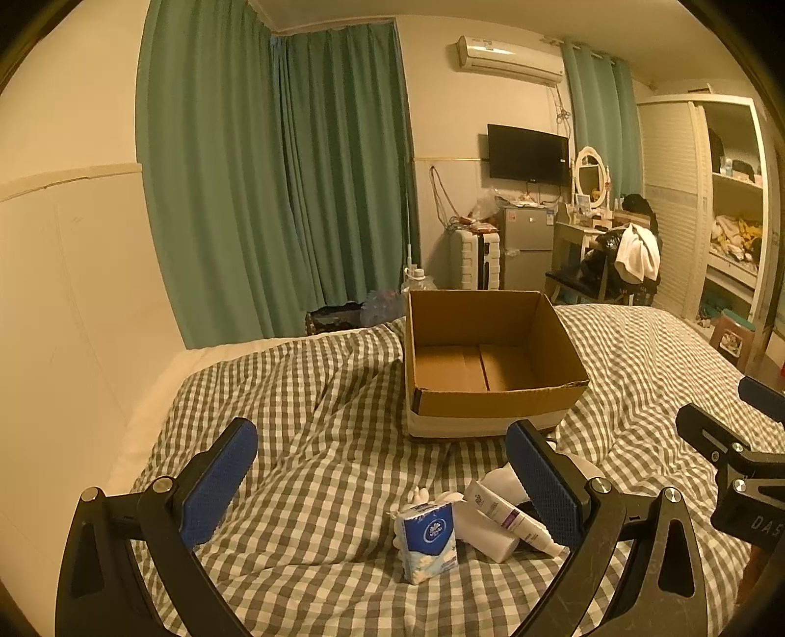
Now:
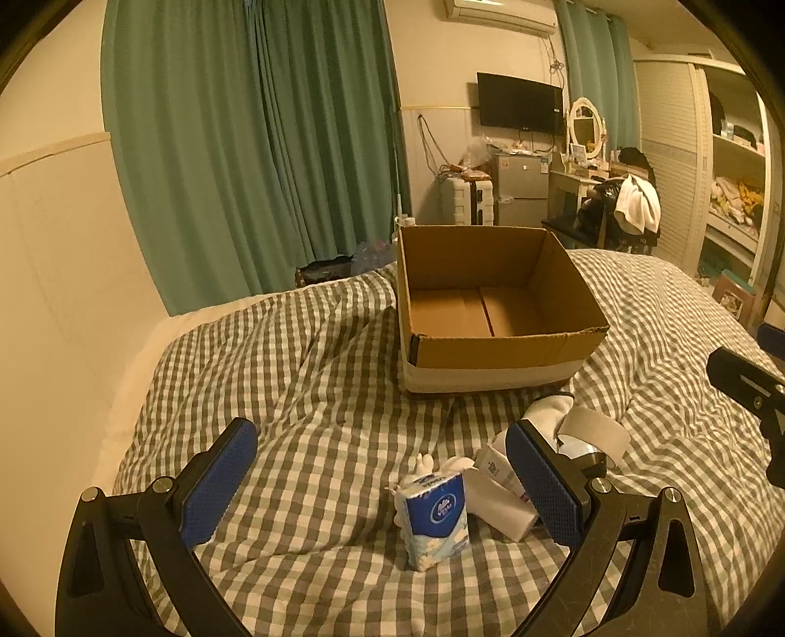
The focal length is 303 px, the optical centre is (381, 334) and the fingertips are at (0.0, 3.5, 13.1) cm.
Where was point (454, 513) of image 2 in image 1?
[443, 535]
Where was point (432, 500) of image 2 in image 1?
[425, 522]
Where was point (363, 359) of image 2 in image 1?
[372, 406]
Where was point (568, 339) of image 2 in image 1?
[550, 393]
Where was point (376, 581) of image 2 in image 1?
[375, 589]
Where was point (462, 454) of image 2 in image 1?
[455, 490]
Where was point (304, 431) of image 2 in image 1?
[319, 465]
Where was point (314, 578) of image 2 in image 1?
[323, 583]
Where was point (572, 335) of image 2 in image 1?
[554, 389]
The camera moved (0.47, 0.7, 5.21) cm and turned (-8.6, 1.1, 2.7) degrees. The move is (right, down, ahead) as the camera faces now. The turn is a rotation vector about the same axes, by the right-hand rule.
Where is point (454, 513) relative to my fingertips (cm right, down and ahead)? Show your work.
In image 1: (443, 535)
Lens distortion: too large to triangulate
Depth ≈ 18.4 cm
Right of the camera ≈ 5.2 cm
Down from the camera ≈ 12.8 cm
Offset = (right, down, depth) - fingertips = (5.2, 12.8, 18.4) - (0.0, 3.5, 13.1) = (5.2, 9.3, 5.3) cm
If I closed now, would that point be between the fingertips? no
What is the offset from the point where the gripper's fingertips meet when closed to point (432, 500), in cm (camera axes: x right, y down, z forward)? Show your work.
In image 1: (425, 522)
Lens distortion: too large to triangulate
Depth ≈ 17.8 cm
Right of the camera ≈ 3.4 cm
Down from the camera ≈ 11.1 cm
Offset = (right, down, depth) - fingertips = (3.4, 11.1, 17.8) - (0.0, 3.5, 13.1) = (3.4, 7.6, 4.7) cm
If I closed now, would that point be between the fingertips? no
